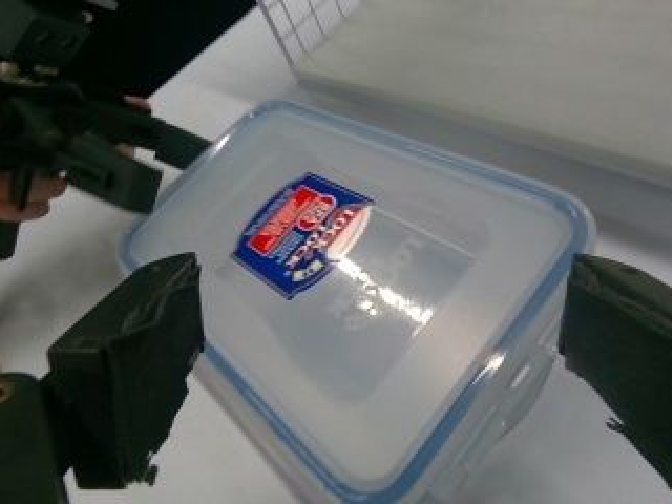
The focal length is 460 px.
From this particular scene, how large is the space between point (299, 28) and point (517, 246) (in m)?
0.37

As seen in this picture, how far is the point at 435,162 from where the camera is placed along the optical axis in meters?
0.18

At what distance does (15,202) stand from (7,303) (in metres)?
0.18

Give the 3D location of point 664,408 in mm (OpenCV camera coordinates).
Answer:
(49, 23, 67)

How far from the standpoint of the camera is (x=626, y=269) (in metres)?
0.08

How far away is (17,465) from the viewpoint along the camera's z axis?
0.05m

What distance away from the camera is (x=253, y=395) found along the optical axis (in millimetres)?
154

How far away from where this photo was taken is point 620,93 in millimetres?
237

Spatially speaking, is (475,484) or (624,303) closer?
(624,303)

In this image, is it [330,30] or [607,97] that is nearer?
[607,97]

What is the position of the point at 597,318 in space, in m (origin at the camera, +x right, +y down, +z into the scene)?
(0.046, 0.012, 0.079)

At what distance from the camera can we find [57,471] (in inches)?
2.00

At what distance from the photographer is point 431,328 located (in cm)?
14.5

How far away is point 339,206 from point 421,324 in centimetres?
6.4

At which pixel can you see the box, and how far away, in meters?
(360,284), 0.163 meters

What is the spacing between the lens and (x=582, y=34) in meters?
0.27

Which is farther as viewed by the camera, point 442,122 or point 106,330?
point 442,122

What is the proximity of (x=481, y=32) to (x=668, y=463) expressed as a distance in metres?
0.31
